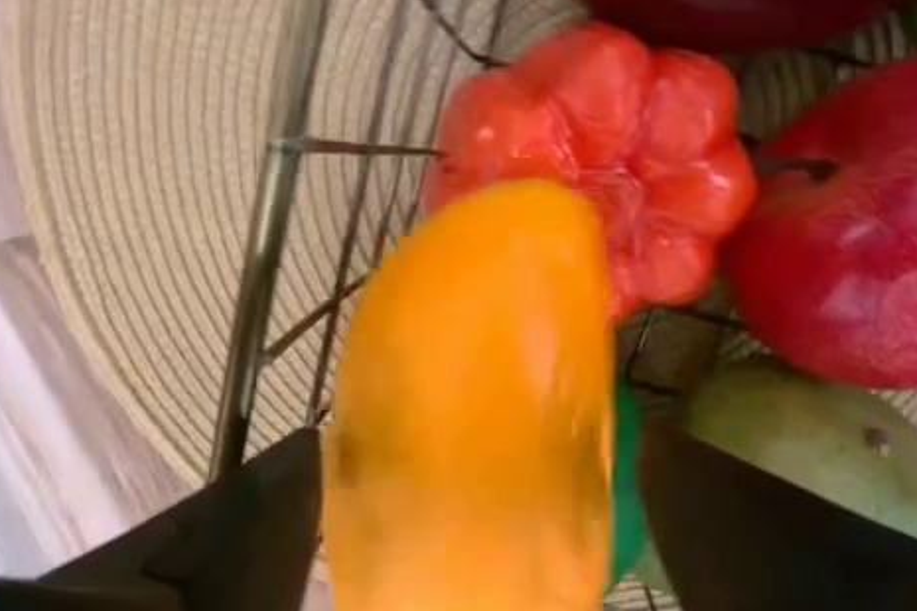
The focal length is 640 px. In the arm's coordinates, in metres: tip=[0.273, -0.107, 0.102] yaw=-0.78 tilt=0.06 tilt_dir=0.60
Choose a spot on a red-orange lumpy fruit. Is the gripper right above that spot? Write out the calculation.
Red-orange lumpy fruit: at (612, 133)
Spot straight below the gripper: (479, 456)
Gap right in the picture ≈ 0.034 m
Gap up in the picture ≈ 0.055 m
Picture right, in the arm's axes = (cos(yaw), sin(yaw)) = (cos(-0.78), sin(-0.78)) = (0.711, -0.703)
Picture up, in the arm's axes = (-sin(yaw), cos(yaw)) = (0.703, 0.711)
Move = gap right · picture right + gap up · picture up = 0.034 · (0.711, -0.703) + 0.055 · (0.703, 0.711) = (0.063, 0.015) m
Goal = tip + move = (0.273, -0.107) + (0.063, 0.015) = (0.336, -0.092) m
Length of the move = √(0.063² + 0.015²) = 0.065 m
Lined up (within 0.02 m)? 0.065 ≥ 0.02, so no
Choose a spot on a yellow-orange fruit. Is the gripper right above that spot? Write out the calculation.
Yellow-orange fruit: at (462, 556)
Spot straight below the gripper: (479, 456)
Gap right in the picture ≈ -0.002 m
Gap up in the picture ≈ -0.016 m
Picture right, in the arm's axes = (cos(yaw), sin(yaw)) = (cos(-0.78), sin(-0.78)) = (0.711, -0.703)
Picture up, in the arm's axes = (-sin(yaw), cos(yaw)) = (0.703, 0.711)
Move = gap right · picture right + gap up · picture up = -0.002 · (0.711, -0.703) + (-0.016) · (0.703, 0.711) = (-0.013, -0.010) m
Goal = tip + move = (0.273, -0.107) + (-0.013, -0.010) = (0.260, -0.117) m
Length of the move = √((-0.013)² + (-0.010)²) = 0.016 m
Lined up (within 0.02 m)? 0.016 < 0.02, so yes
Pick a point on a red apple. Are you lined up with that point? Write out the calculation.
Red apple: at (888, 221)
Spot straight below the gripper: (479, 456)
Gap right in the picture ≈ 0.095 m
Gap up in the picture ≈ 0.036 m
Picture right, in the arm's axes = (cos(yaw), sin(yaw)) = (cos(-0.78), sin(-0.78)) = (0.711, -0.703)
Picture up, in the arm's axes = (-sin(yaw), cos(yaw)) = (0.703, 0.711)
Move = gap right · picture right + gap up · picture up = 0.095 · (0.711, -0.703) + 0.036 · (0.703, 0.711) = (0.093, -0.041) m
Goal = tip + move = (0.273, -0.107) + (0.093, -0.041) = (0.366, -0.148) m
Length of the move = √(0.093² + (-0.041)²) = 0.102 m
Lined up (within 0.02 m)? 0.102 ≥ 0.02, so no
